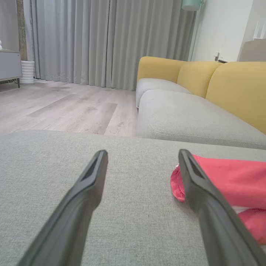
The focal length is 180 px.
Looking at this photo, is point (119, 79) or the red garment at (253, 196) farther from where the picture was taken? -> point (119, 79)
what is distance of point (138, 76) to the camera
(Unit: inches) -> 114.3in
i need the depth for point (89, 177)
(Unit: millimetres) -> 82mm
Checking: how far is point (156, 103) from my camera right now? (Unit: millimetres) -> 1019mm
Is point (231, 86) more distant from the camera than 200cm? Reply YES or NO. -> NO
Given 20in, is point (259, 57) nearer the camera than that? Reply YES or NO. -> NO
